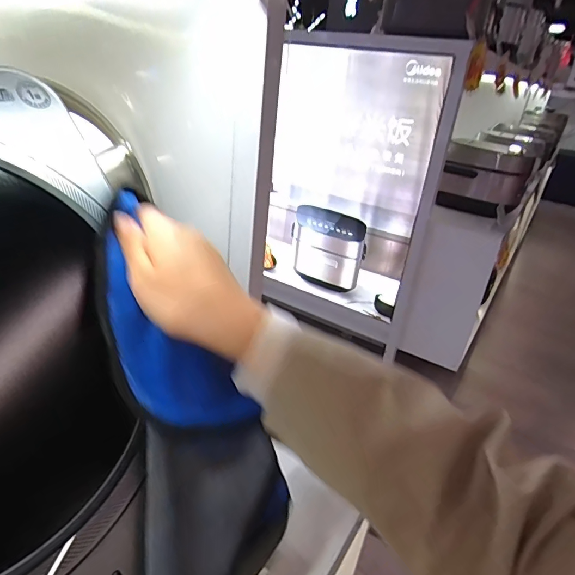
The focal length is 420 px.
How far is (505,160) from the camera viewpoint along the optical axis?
1.162m

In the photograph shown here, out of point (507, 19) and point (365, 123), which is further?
point (507, 19)

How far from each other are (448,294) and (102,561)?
3.803ft

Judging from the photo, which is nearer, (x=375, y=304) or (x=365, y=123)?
(x=365, y=123)

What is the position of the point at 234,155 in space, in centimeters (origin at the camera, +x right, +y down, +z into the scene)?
(-5.3, -13.3, 42.3)

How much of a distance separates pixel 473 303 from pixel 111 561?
3.833 feet

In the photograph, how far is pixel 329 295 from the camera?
1.398 metres

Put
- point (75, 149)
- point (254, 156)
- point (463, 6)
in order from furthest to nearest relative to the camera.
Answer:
1. point (463, 6)
2. point (254, 156)
3. point (75, 149)

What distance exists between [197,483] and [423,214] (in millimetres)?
1035

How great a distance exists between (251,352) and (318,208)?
3.576ft

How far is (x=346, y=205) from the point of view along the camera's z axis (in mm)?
1262

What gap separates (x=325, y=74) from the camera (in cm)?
117.4

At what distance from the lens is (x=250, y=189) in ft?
1.393

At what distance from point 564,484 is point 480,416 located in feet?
4.133

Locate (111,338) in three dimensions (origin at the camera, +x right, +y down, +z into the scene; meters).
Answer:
(-0.110, 0.032, 0.262)

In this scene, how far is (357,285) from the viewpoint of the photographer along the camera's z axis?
1.329 m

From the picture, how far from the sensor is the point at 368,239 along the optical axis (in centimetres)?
125.5

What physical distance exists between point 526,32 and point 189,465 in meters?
1.822

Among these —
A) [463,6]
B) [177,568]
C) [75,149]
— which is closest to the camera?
[177,568]

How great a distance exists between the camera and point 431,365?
1308mm

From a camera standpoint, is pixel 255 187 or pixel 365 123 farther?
pixel 365 123

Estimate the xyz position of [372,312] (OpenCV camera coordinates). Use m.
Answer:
(0.269, 0.080, 1.327)

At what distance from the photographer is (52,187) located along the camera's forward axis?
294 millimetres
